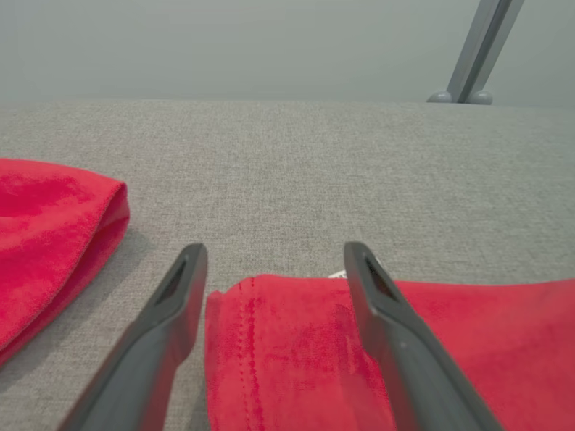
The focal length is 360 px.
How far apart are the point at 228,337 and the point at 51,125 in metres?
0.22

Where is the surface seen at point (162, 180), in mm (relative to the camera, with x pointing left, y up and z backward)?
(74, 20, -208)

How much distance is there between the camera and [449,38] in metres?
0.52

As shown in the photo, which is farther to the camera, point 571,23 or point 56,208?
point 571,23

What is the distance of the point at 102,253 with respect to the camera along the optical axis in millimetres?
152

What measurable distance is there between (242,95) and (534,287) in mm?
503

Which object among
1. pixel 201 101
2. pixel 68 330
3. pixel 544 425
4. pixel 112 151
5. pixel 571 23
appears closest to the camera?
pixel 544 425

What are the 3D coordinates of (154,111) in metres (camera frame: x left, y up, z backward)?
(0.103, 0.080, -0.273)

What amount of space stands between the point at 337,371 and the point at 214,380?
44mm

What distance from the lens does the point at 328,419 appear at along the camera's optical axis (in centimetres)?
11.8

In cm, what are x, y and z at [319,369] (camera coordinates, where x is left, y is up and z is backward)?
(-1.2, -5.7, -12.8)

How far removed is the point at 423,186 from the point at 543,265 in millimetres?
74

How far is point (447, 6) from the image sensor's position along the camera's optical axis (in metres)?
0.49

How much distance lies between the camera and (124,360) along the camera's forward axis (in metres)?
0.07

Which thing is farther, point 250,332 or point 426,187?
point 426,187

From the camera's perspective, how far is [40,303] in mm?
122

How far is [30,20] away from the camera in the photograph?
0.48 m

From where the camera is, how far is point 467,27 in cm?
51.3

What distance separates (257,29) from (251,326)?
477mm

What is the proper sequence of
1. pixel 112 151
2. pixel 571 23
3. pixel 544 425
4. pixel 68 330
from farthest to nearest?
pixel 571 23 → pixel 112 151 → pixel 68 330 → pixel 544 425

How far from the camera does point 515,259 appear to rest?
17.5 cm

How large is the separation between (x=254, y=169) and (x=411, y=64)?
43.9 centimetres
